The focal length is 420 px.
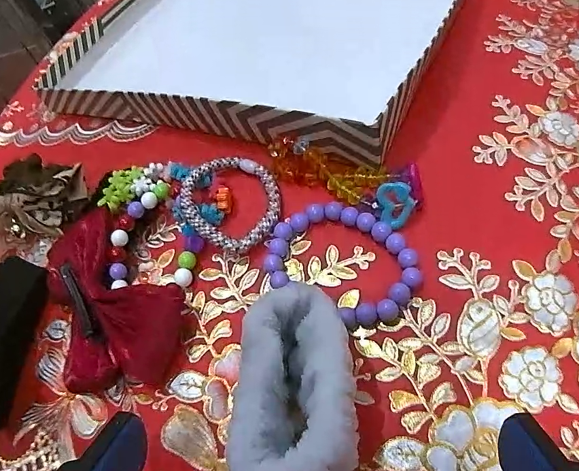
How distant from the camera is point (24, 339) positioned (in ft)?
0.708

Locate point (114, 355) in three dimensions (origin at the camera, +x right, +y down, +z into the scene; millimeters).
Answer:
(-86, 55, 185)

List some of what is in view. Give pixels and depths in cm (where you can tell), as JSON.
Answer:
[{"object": "purple bead bracelet", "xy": [347, 261]}, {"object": "striped box", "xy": [211, 117], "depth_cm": 23.9}, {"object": "red velvet bow", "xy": [123, 318], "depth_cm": 19.0}, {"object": "grey fluffy scrunchie", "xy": [292, 399], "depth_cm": 14.4}, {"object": "woven bangle", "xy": [231, 209]}]

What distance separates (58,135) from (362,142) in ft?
0.920

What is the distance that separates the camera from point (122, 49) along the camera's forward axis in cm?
36.9

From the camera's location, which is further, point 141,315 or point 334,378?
point 141,315

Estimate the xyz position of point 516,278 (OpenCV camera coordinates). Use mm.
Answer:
(103, 17, 171)

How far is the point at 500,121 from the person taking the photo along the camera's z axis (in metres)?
0.216

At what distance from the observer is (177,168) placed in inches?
9.52

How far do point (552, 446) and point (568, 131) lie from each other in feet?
0.653

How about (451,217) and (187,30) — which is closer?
(451,217)

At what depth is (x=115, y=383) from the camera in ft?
0.638

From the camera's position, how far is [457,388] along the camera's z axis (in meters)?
0.154

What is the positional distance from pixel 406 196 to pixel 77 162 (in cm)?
25.0

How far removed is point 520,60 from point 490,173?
0.365 ft

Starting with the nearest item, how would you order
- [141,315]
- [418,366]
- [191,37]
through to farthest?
1. [418,366]
2. [141,315]
3. [191,37]

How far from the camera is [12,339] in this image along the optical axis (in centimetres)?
20.7

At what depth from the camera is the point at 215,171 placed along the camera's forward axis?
23.4 cm
